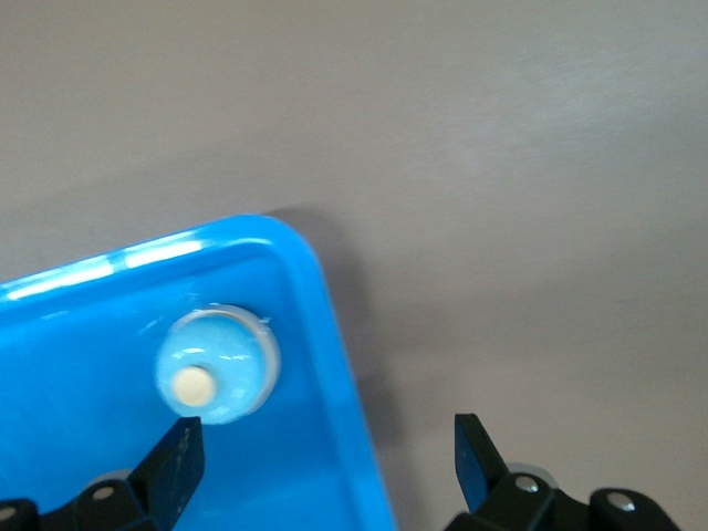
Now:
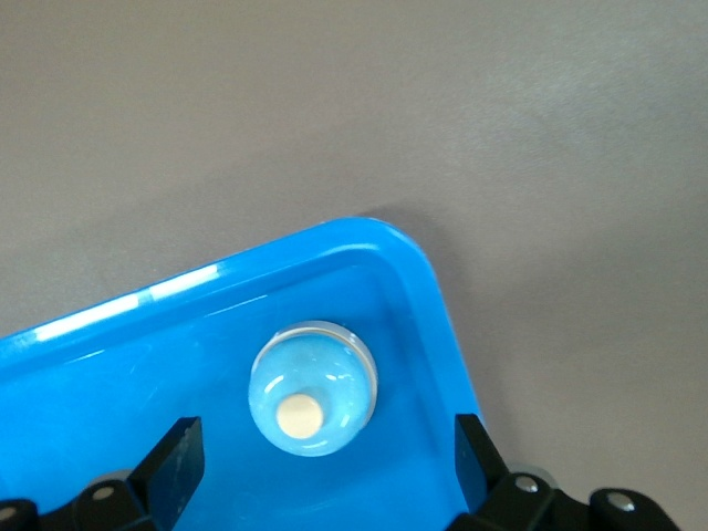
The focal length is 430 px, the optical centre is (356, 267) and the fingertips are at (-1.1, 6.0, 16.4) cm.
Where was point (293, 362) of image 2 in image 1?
[198, 339]
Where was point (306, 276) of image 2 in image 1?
[218, 263]
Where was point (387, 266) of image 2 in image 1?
[281, 260]
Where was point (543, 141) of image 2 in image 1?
[435, 157]
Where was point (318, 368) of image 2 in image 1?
[216, 348]
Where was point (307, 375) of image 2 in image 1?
[205, 353]
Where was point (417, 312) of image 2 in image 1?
[305, 304]
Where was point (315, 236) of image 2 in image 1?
[218, 228]
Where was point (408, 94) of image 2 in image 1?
[318, 107]
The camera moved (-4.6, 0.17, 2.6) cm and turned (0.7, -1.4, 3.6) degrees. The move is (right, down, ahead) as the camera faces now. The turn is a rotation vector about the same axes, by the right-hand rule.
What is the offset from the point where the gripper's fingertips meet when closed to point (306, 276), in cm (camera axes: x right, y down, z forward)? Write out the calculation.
In image 1: (218, 263)
Lens distortion: small
Without the rotation = (218, 263) rotated by (-0.7, 1.4, -3.6) degrees = (230, 277)
Parallax in x = 230 - 306 = -76 px
Pixels from centre = 230 - 356 = -126 px
Depth = (focal length · move right - pixels from centre · move ahead) / parallax = (430 · (-4.6) - (-126) · 2.6) / (-76) = (-1978 - (-327.6)) / (-76) = -1650.4 / (-76) = 21.7 cm
Right of the camera = (x - centre x) · depth / focal length = (306 - 356) · 21.7 / 430 = -2.5 cm
Down from the camera = (y - centre y) · depth / focal length = (276 - 267) · 21.7 / 430 = 0.5 cm
Offset = (right, down, depth) - fingertips = (-2.5, 0.5, 21.7) - (-1.1, 6.0, 16.4) = (-1.4, -5.5, 5.3) cm
If I closed now, would that point be between the fingertips? no
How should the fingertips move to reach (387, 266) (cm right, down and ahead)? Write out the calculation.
In image 1: (281, 260)
Lens distortion: small
Without the rotation = (281, 260) rotated by (-0.7, 1.4, -3.6) degrees = (292, 270)
Parallax in x = 292 - 387 = -95 px
Pixels from centre = 292 - 356 = -64 px
Depth = (focal length · move right - pixels from centre · move ahead) / parallax = (430 · (-4.6) - (-64) · 2.6) / (-95) = (-1978 - (-166.4)) / (-95) = -1811.6 / (-95) = 19.1 cm
Right of the camera = (x - centre x) · depth / focal length = (387 - 356) · 19.1 / 430 = 1.4 cm
Down from the camera = (y - centre y) · depth / focal length = (266 - 267) · 19.1 / 430 = 0.0 cm
Offset = (right, down, depth) - fingertips = (1.4, 0.0, 19.1) - (-1.1, 6.0, 16.4) = (2.5, -6.0, 2.7) cm
If I closed now, would that point be between the fingertips? no
